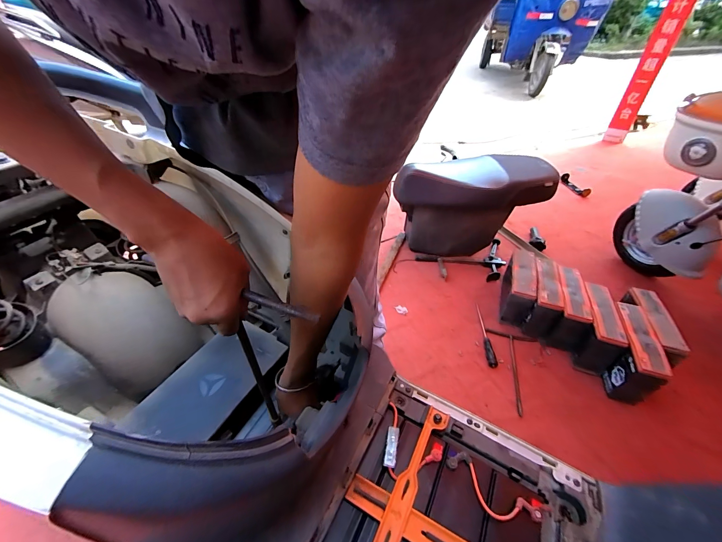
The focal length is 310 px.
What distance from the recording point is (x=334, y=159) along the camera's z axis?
0.571 ft

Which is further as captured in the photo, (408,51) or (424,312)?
(424,312)

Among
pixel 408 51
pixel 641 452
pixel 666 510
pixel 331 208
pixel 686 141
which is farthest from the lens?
pixel 686 141

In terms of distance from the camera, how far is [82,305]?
0.489m

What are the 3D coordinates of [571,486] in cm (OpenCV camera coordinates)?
(33.1, 33.8, 48.5)

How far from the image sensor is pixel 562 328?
43.39 inches

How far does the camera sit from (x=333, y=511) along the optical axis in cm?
42.5

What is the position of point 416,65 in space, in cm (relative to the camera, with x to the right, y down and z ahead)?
(2.3, -8.4, 12.6)

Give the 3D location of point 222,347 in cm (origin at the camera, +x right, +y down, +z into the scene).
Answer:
(-25.9, 14.3, 57.7)

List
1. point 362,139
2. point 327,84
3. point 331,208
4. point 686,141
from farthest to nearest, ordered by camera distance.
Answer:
point 686,141
point 331,208
point 362,139
point 327,84

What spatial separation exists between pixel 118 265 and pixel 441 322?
1021 millimetres

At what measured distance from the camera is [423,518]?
433mm

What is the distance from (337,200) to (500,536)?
509 mm

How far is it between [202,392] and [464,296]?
3.487 feet

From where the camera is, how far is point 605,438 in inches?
34.31

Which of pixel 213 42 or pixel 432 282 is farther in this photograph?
pixel 432 282

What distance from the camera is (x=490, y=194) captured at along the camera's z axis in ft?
4.797

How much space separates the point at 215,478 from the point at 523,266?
1198mm

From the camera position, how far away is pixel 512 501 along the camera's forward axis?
461 mm

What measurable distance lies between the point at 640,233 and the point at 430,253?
37.65 inches

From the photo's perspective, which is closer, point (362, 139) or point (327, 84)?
point (327, 84)

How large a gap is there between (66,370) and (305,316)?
0.513 metres

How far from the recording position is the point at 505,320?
3.743ft
